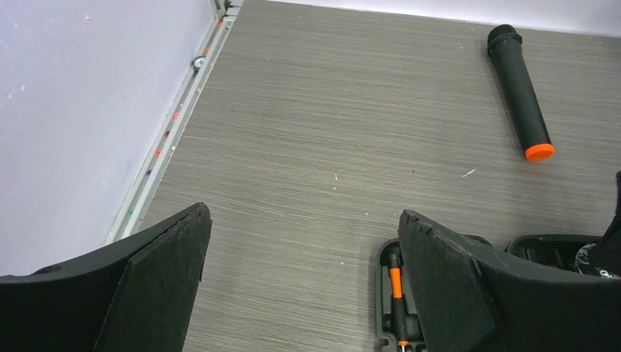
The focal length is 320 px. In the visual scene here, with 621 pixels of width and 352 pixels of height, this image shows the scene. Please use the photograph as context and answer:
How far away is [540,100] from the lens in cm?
49.8

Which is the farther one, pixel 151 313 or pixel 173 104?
pixel 173 104

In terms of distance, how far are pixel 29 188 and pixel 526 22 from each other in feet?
2.60

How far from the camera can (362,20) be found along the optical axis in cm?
59.6

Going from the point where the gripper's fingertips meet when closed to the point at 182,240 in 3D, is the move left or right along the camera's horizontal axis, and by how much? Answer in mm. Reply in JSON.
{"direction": "left", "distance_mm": 43}

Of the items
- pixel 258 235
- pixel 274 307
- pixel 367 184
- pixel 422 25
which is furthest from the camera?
pixel 422 25

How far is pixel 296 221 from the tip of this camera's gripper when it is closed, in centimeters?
26.9

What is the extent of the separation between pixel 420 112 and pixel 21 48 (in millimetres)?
487

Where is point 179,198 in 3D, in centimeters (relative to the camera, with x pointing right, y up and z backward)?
(-18.0, -3.0, -43.4)

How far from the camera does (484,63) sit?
0.54 metres

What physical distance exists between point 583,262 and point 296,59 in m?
0.49

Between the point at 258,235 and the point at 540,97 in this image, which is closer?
the point at 258,235

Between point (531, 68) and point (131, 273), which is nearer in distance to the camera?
point (131, 273)

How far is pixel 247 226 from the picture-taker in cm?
41.3

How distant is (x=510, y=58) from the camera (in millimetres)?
492

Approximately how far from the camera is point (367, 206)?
42.2 cm

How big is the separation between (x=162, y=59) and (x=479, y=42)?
54.8cm

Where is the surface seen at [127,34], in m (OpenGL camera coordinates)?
(-0.249, 0.193, -0.428)

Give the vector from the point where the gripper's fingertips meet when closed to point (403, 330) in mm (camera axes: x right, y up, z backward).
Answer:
(100, -141, -178)

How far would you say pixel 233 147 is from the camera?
1.541 feet

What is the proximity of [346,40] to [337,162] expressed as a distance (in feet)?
0.83

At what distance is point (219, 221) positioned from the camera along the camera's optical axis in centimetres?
41.8

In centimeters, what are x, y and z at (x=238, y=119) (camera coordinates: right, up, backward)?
(-11.3, 9.0, -49.4)

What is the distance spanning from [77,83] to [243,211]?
0.806ft

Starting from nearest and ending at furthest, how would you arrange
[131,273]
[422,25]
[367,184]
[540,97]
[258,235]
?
[131,273]
[258,235]
[367,184]
[540,97]
[422,25]

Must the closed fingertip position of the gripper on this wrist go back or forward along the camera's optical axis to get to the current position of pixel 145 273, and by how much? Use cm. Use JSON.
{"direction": "back", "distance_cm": 6.1}

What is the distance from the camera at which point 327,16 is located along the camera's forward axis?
0.60m
